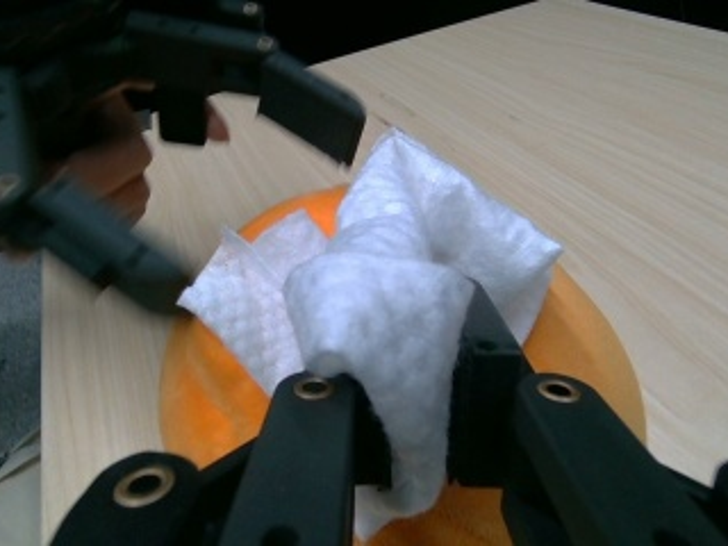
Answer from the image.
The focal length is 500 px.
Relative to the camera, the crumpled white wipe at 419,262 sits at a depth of 7.8 centimetres.
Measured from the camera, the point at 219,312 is 9.3 centimetres away.
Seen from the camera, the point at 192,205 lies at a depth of 33.7 centimetres.
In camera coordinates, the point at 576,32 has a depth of 50.5 centimetres.
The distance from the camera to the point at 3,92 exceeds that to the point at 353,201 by 3.9 centimetres.
